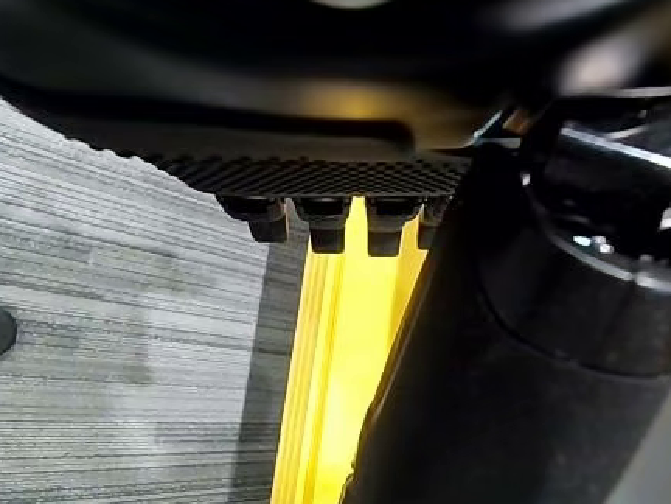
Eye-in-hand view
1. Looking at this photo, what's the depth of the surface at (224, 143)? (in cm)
6.4 centimetres.
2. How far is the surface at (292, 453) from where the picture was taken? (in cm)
49.4 centimetres.
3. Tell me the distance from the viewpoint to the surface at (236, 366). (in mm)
624 millimetres.
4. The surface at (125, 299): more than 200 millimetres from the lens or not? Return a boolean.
True
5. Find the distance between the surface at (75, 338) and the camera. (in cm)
53.4 centimetres.
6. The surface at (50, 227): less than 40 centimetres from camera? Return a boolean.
False
